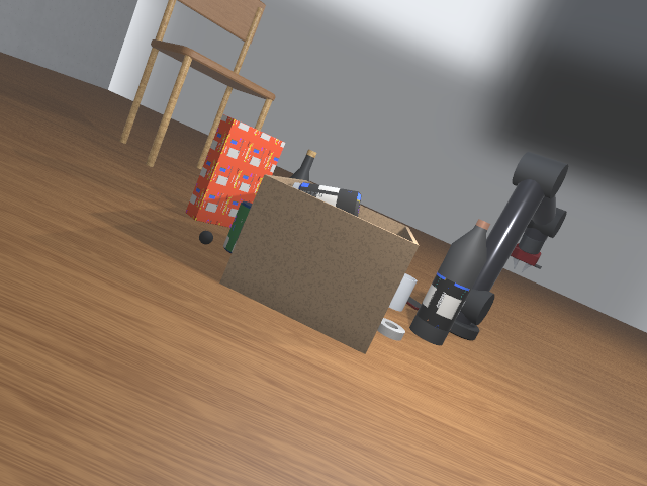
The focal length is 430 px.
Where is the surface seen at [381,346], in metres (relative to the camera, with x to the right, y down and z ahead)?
(0.116, 0.206, 0.861)

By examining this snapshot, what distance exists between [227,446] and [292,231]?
16.68 inches

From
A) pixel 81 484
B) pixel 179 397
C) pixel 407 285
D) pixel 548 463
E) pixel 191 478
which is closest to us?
pixel 81 484

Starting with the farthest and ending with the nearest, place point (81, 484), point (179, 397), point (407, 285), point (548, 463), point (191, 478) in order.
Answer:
point (407, 285)
point (548, 463)
point (179, 397)
point (191, 478)
point (81, 484)

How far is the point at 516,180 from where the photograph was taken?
4.067 feet

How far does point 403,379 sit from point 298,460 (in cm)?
35.5

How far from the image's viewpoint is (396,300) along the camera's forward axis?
1.176 meters

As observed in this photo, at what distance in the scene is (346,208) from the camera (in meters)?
0.908

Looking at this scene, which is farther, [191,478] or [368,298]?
[368,298]

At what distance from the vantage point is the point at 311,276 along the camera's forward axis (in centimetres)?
78.4

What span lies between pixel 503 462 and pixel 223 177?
91.5 cm

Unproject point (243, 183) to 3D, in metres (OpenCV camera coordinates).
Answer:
(-0.229, -0.168, 1.234)

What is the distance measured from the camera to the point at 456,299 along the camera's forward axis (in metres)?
1.010

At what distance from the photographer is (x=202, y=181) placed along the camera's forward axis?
1178 mm

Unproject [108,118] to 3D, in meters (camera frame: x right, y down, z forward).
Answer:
(-1.270, -0.732, 2.563)

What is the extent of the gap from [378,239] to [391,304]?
46.4cm

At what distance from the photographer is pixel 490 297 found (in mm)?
1195

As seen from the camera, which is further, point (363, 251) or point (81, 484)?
point (363, 251)

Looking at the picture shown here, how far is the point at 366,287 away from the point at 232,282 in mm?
250

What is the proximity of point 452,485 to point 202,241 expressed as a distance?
70.5cm

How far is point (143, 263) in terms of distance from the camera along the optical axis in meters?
0.745

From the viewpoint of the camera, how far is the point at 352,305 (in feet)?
2.555
